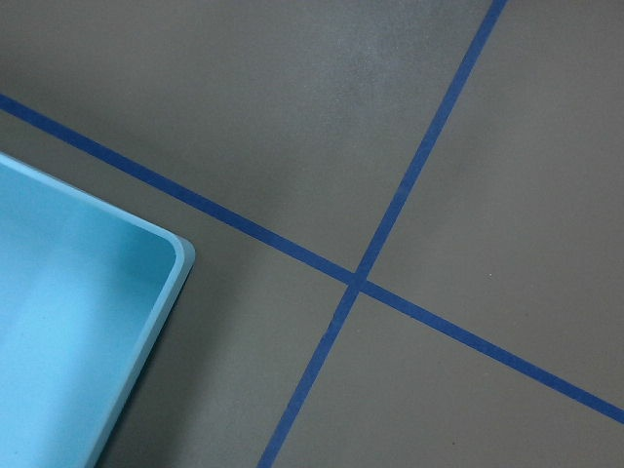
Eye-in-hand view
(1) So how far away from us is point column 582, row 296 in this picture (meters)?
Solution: 0.361 m.
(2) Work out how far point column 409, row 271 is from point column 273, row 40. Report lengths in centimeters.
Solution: 20.5 cm.
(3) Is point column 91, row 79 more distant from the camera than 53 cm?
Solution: No.
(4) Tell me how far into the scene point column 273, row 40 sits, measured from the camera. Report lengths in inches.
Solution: 13.5 in.
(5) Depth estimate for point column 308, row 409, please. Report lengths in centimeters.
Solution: 34.4 cm.
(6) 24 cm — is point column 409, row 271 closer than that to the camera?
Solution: No.
